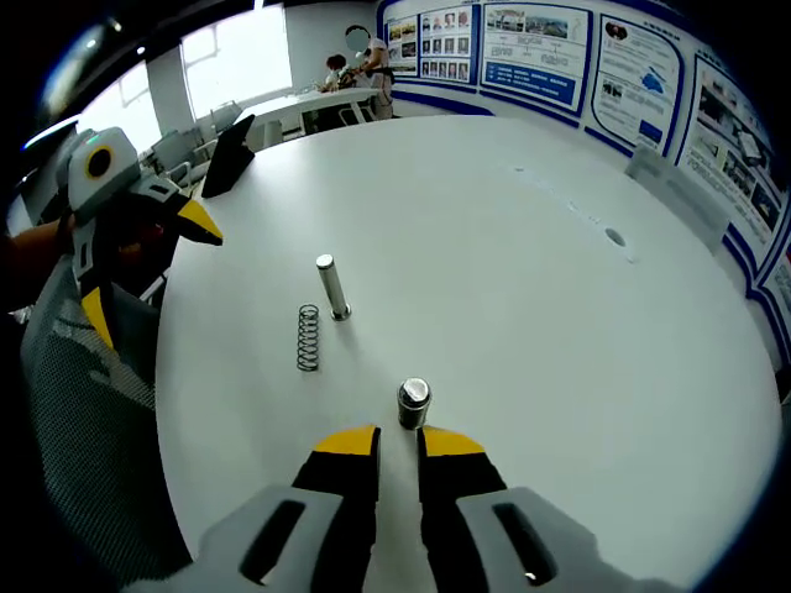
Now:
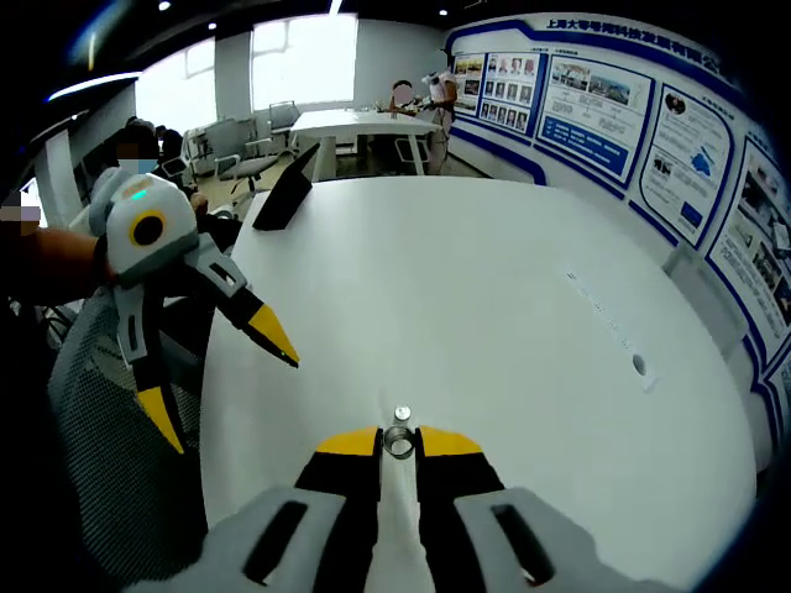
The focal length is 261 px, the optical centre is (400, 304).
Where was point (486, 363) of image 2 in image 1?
[433, 239]
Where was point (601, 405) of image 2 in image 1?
[581, 271]
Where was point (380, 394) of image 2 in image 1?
[319, 283]
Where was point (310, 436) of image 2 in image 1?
[251, 340]
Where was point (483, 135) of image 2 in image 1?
[427, 92]
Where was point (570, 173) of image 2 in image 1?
[520, 111]
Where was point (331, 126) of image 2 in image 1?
[273, 111]
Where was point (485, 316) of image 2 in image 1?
[427, 204]
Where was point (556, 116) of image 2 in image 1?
[497, 60]
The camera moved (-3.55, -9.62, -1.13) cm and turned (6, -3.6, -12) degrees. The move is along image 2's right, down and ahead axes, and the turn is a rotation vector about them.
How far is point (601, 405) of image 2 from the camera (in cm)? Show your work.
In image 1: (581, 271)
Lens distortion: too large to triangulate
Estimated depth ≈ 23.6 cm
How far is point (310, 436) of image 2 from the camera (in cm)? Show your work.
In image 1: (251, 340)
Lens distortion: too large to triangulate
Estimated depth ≈ 20.6 cm
